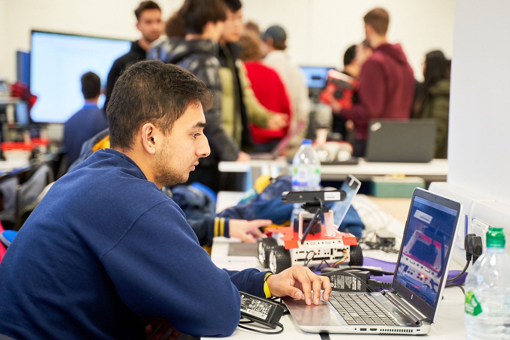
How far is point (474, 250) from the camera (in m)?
1.122
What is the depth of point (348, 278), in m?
1.336
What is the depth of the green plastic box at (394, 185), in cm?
286.1
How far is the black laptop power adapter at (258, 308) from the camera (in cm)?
113.6
